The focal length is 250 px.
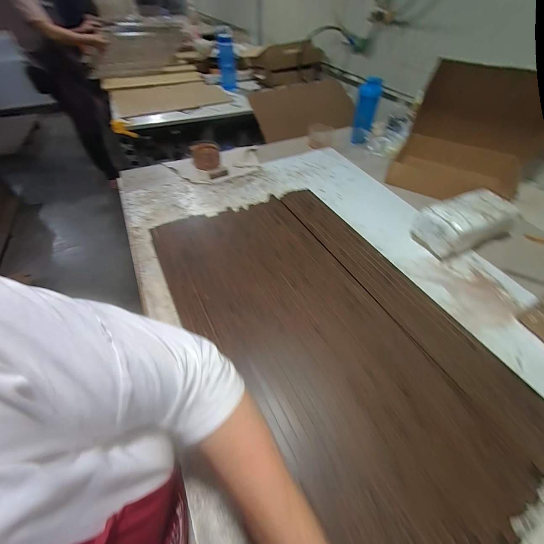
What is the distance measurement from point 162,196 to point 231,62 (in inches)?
63.88

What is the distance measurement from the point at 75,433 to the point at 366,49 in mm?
1911

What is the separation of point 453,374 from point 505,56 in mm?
1296

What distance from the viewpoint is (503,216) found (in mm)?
614

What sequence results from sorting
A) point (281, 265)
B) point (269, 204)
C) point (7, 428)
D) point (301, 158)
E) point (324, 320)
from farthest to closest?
point (301, 158) > point (269, 204) > point (281, 265) > point (324, 320) > point (7, 428)

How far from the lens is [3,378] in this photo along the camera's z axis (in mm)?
120

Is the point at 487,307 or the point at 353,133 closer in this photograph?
the point at 487,307

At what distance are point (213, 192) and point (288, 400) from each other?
0.703m

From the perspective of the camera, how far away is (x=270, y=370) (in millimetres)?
419

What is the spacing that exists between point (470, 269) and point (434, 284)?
0.112 meters

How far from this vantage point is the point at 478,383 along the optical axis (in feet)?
1.362

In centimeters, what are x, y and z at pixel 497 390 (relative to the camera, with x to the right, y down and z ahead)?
(37.0, 19.4, 40.5)

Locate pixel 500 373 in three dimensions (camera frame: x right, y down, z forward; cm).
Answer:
(38.8, 17.2, 41.9)

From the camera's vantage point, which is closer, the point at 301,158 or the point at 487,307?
the point at 487,307

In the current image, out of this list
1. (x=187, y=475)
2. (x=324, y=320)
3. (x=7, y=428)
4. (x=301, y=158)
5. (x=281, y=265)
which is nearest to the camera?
(x=7, y=428)

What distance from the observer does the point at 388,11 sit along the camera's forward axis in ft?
3.667

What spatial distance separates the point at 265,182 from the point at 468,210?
2.009ft

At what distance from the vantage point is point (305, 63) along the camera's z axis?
1631 millimetres

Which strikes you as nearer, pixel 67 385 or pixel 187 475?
pixel 67 385

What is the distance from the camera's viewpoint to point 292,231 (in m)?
0.658

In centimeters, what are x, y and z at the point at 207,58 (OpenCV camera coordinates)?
(-50.6, -166.5, 192.1)

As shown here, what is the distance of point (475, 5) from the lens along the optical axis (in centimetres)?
95.3

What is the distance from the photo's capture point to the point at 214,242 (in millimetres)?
621
